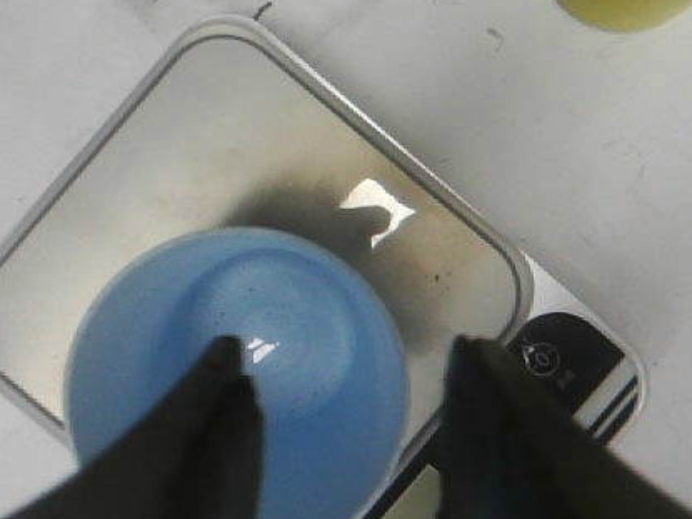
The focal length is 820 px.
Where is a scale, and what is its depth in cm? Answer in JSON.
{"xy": [234, 134], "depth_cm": 25.8}
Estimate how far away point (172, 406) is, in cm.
10.2
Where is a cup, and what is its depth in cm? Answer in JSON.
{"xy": [322, 351], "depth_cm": 20.9}
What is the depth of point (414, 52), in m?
0.29
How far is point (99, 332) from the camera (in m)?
0.18
